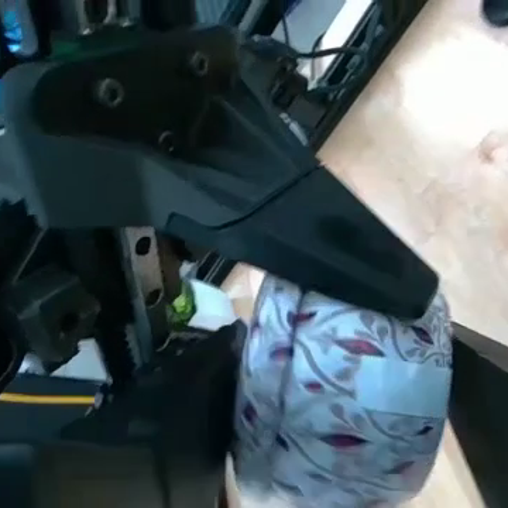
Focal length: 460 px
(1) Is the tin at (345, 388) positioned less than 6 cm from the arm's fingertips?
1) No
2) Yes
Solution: 2) Yes
